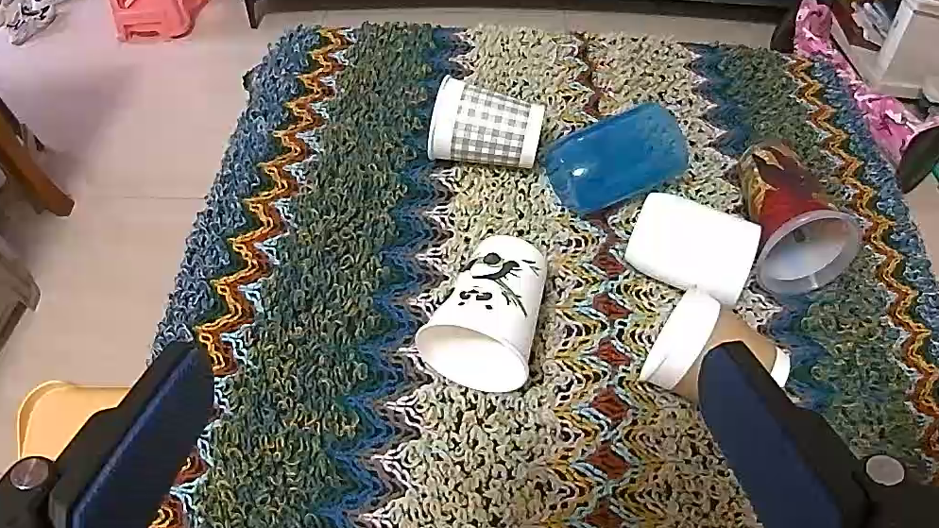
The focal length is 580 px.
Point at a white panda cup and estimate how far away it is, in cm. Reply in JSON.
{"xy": [485, 315], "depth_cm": 32.2}
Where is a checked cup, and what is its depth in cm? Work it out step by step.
Pixel: (485, 122)
Edge pixels: (432, 116), (540, 136)
Apparent size = sqrt((540 - 432)^2 + (136 - 116)^2) = 110 px
Actual size: about 8.4 cm
Depth = focal length * actual size / apparent size = 580 * 8.4 / 110 = 44.3 cm
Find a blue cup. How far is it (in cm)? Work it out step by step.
Pixel: (617, 157)
Edge pixels: (599, 120), (635, 197)
Apparent size = sqrt((635 - 599)^2 + (197 - 120)^2) = 85 px
Actual size: about 6.5 cm
Depth = focal length * actual size / apparent size = 580 * 6.5 / 85 = 44.4 cm
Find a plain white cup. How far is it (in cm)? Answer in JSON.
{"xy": [692, 249], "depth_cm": 36.9}
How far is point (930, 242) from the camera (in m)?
1.14
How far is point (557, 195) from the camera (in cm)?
45.6
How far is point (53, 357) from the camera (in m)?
1.03
